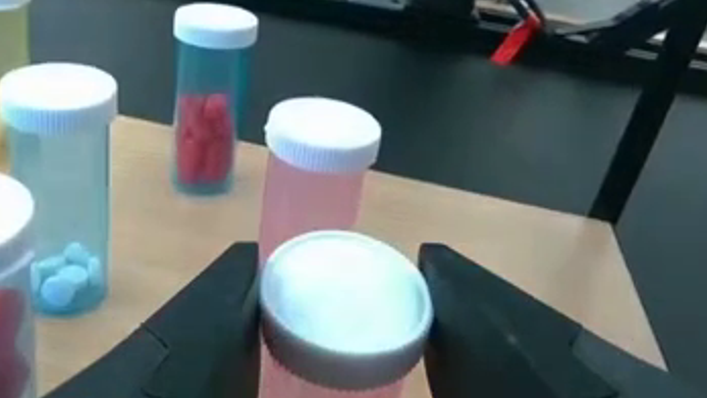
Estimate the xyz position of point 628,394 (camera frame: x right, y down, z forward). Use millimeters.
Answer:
(25, 18, 64)

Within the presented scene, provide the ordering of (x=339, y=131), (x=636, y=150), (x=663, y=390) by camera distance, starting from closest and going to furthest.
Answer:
(x=663, y=390)
(x=339, y=131)
(x=636, y=150)

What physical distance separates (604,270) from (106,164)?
0.172 metres

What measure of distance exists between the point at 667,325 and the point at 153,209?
221 mm

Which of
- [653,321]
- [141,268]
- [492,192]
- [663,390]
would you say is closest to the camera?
[663,390]

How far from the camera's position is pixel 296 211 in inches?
6.11

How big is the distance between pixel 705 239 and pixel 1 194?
0.358m

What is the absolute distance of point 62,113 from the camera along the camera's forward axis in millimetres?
139

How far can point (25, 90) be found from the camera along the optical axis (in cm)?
14.2

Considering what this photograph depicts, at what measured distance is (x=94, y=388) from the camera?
0.200 ft

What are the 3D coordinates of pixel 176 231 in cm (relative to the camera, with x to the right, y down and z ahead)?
(-5.8, 1.1, 21.2)

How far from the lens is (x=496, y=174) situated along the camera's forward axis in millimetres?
385

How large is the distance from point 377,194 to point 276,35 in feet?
1.029

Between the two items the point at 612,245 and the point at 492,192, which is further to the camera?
the point at 492,192

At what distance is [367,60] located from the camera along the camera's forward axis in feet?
1.669

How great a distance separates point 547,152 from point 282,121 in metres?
0.308

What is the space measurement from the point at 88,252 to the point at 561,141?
0.345m

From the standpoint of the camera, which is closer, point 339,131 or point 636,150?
point 339,131

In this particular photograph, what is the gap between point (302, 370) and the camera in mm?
91

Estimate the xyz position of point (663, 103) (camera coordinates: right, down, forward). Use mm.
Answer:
(107, -34, 240)

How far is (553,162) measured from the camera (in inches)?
16.24

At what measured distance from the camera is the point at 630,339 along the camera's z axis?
0.214 meters

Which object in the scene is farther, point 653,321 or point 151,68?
point 151,68
